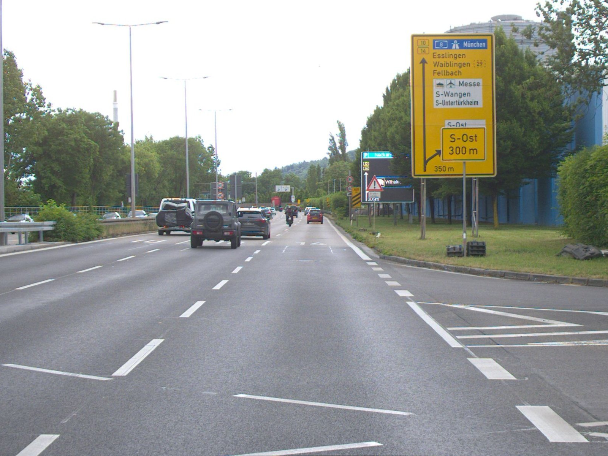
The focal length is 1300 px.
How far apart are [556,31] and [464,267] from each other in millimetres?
12102

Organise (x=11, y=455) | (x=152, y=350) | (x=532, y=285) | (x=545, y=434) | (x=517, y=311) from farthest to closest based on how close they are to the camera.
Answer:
(x=532, y=285) → (x=517, y=311) → (x=152, y=350) → (x=545, y=434) → (x=11, y=455)

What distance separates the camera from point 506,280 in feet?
88.5

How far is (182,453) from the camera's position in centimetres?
827

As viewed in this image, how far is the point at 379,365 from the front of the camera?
1260 centimetres

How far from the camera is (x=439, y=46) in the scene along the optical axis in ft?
164

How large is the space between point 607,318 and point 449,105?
3262 centimetres

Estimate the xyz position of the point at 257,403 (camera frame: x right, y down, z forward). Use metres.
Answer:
(-0.37, 1.37, 10.23)

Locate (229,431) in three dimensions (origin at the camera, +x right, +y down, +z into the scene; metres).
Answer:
(-0.52, 1.41, 9.09)

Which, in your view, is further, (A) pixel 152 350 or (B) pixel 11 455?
(A) pixel 152 350

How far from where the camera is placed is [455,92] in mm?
50144

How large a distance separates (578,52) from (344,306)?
84.7 feet

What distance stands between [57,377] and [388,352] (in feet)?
12.2

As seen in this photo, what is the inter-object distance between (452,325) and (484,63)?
113ft

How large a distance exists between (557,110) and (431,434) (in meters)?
62.9

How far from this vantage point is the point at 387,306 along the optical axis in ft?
64.6

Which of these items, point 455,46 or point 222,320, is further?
point 455,46

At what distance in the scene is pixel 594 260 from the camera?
30.3 meters

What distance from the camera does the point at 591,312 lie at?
61.8 ft

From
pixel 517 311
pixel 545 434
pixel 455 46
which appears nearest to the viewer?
pixel 545 434

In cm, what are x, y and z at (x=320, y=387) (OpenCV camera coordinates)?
(14, 136, 1121)

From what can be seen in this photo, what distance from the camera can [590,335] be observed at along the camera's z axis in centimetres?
1558

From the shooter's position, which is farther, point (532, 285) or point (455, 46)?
point (455, 46)
